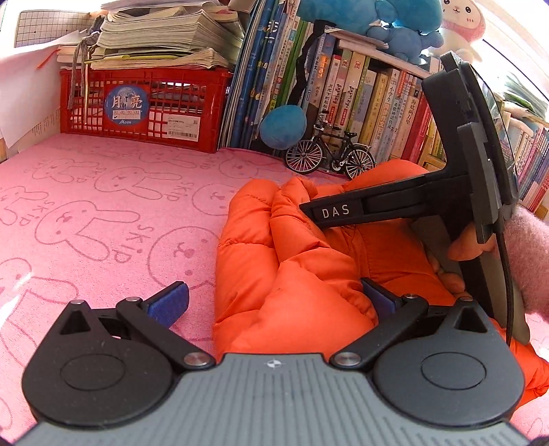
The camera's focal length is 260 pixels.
**Question:** Could you estimate how far the spot at 130,140 is from the camera in mm?
**Answer:** Approximately 393 millimeters.

**Question:** how far away is the spot at 386,336 from the pink rabbit-print cloth near 103,206
Answer in mm.
**Answer:** Approximately 258 millimeters.

**Question:** Work out whether the pink rabbit-print cloth near 103,206 or the spot at 345,26 is the more distant one.
**Answer:** The spot at 345,26 is more distant.

**Question:** What depth would a depth sensor at the camera report for the spot at 113,217 in mm?
**Answer:** 206 millimeters.

**Question:** From this vantage point, how far off is the spot at 386,336 in mm?
**Answer:** The depth is 66 millimeters.

**Question:** Depth reading at the spot at 248,157 in mm?
**Answer:** It's 401 millimeters away.

